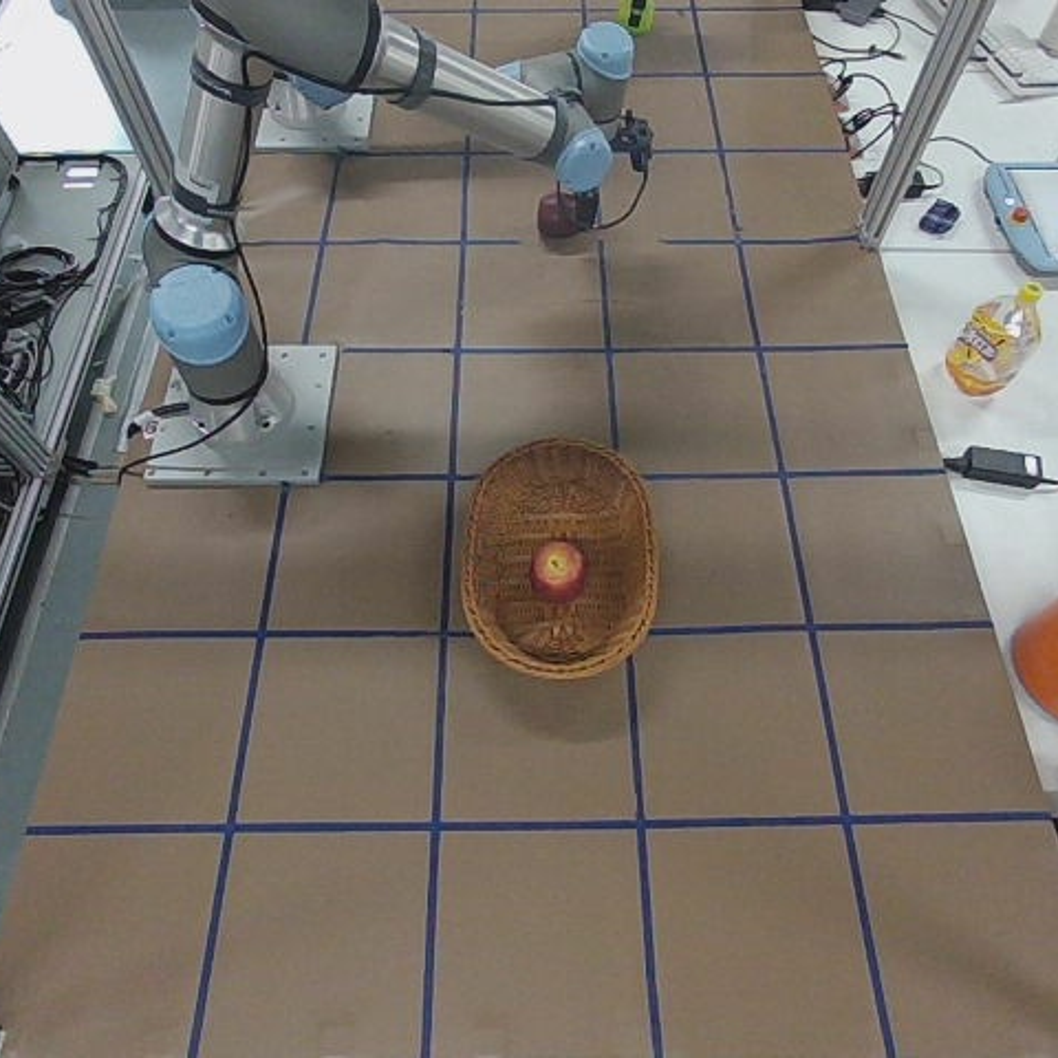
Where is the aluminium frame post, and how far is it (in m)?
(944, 65), 1.130 m
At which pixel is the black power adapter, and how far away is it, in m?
(986, 463), 1.255 m
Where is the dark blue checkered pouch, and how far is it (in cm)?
(937, 219), 153.0 cm
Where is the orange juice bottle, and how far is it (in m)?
(999, 336), 1.257 m
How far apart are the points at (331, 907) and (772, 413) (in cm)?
89.6
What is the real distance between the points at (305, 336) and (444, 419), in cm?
28.9
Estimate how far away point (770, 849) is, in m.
0.931
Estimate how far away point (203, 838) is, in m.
0.942
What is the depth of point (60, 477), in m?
2.022
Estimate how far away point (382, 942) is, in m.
0.889
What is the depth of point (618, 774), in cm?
97.2
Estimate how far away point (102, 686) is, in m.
1.029
